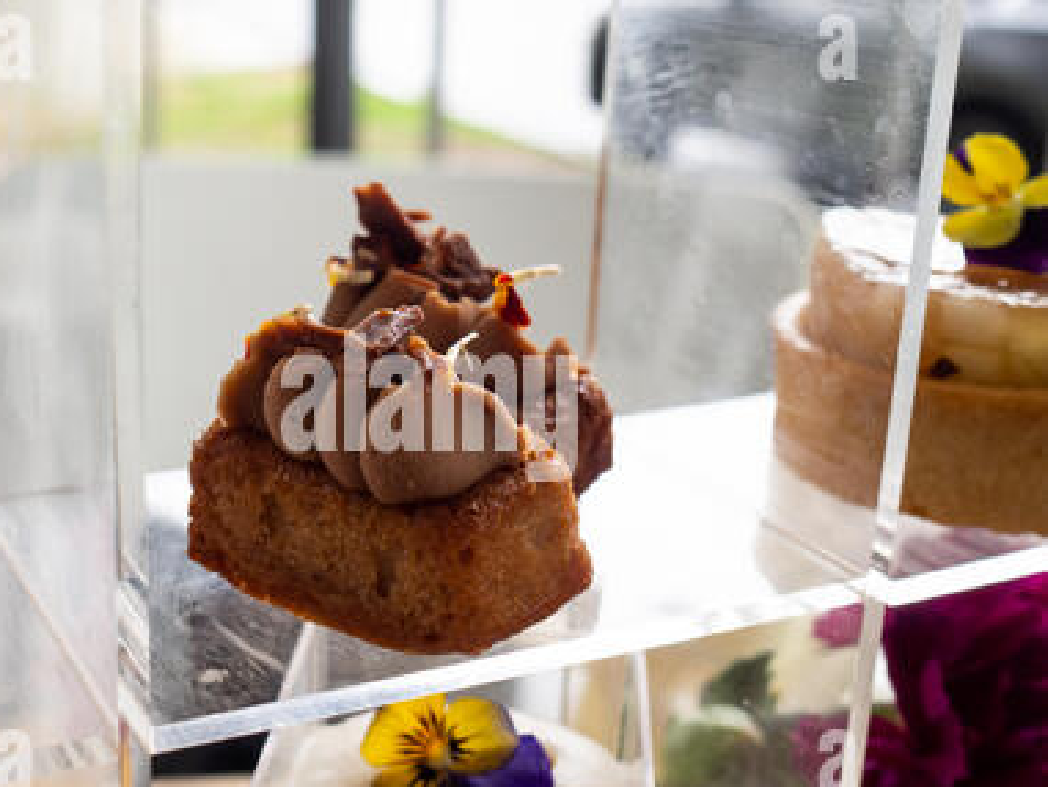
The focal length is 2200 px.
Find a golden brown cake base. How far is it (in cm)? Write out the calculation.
Location: (386, 548)
Edges: (191, 513), (587, 584)
Size in the image = √((587 − 191)² + (584 − 513)²) = 402 px
Actual size ≈ 6.9 cm
Distance from the camera = focal length × actual size / size in the image = 2200 × 6.9 / 402 = 37.8 cm
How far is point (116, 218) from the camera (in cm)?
33.5
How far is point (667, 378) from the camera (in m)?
0.53
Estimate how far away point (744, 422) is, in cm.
49.5
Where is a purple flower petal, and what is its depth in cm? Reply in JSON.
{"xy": [510, 785], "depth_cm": 42.2}
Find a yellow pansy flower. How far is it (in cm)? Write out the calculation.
Location: (433, 747)
Edges: (375, 766), (510, 719)
Size in the image = √((510 − 375)² + (766 − 719)²) = 143 px
Actual size ≈ 2.7 cm
Distance from the camera = focal length × actual size / size in the image = 2200 × 2.7 / 143 = 41.5 cm
